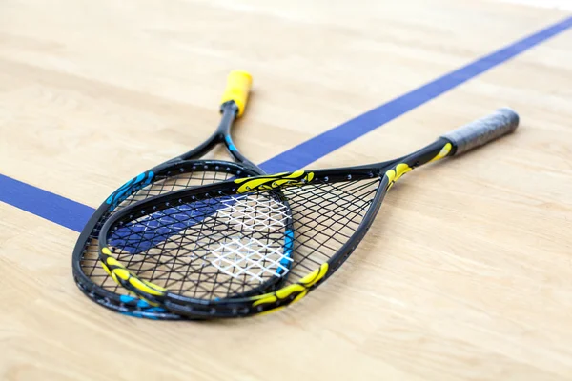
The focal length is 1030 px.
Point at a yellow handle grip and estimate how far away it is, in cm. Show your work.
Pixel: (237, 89)
Endpoints: (238, 115), (240, 70)
Size in the image = sqrt((240 - 238)^2 + (115 - 70)^2) = 45 px
Physical size: about 7.3 cm
Depth = focal length * physical size / size in the image = 1030 * 7.3 / 45 = 167.1 cm
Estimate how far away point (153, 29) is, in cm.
211.3
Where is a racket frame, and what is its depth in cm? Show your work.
Pixel: (294, 180)
Endpoints: (122, 286), (517, 126)
Size in the image = sqrt((517 - 122)^2 + (286 - 126)^2) = 426 px
Physical size: about 52.7 cm
Depth = focal length * physical size / size in the image = 1030 * 52.7 / 426 = 127.4 cm
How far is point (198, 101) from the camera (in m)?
1.72
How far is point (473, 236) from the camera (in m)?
1.33
